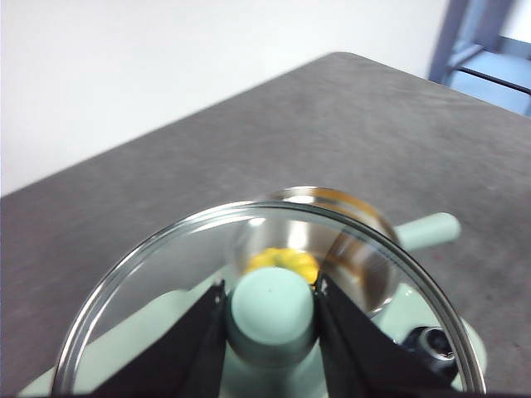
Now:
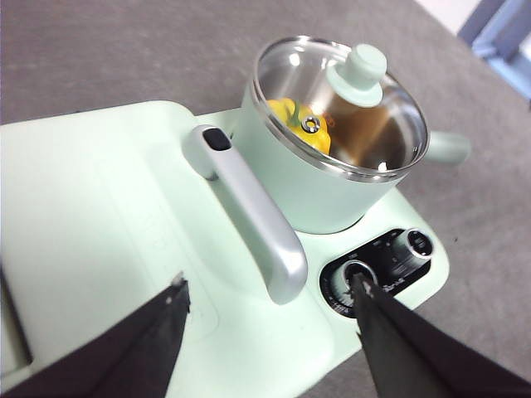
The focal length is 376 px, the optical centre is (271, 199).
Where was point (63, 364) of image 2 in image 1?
on the gripper
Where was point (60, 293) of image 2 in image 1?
out of view
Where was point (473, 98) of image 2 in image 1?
[459, 134]
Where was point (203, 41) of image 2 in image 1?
[194, 190]
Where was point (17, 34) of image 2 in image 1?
[39, 252]
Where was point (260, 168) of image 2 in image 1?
hidden
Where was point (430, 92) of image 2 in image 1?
[414, 147]
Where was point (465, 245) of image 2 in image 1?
[501, 300]
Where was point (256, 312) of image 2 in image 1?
out of view
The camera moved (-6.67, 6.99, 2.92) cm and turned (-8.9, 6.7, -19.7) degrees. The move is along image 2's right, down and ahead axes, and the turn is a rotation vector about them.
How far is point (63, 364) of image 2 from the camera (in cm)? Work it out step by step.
In image 1: it moves with the camera, so can't triangulate
Depth by eye ≈ 7.6 cm
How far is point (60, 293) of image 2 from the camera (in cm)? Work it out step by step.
In image 1: out of view, so can't triangulate
Depth by eye ≈ 21.6 cm
